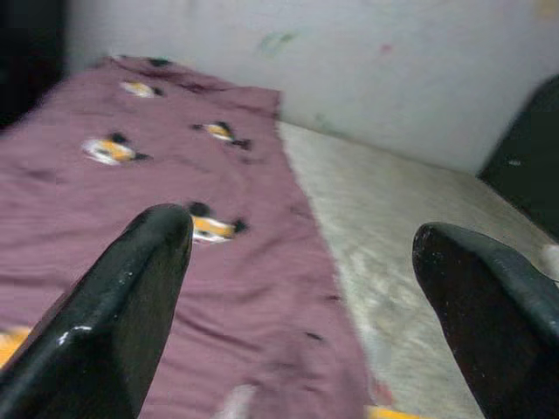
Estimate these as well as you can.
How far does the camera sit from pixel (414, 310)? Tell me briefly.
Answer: Somewhere near 27.2 inches.
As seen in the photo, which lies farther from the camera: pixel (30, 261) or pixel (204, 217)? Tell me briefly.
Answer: Looks like pixel (204, 217).
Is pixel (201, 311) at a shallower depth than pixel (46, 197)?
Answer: yes
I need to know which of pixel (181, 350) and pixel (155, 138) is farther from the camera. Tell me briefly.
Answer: Pixel (155, 138) is more distant.
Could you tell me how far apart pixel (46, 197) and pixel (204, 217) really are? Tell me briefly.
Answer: approx 10.5 inches
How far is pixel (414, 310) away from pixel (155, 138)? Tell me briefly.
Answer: Best guess: 28.2 inches.
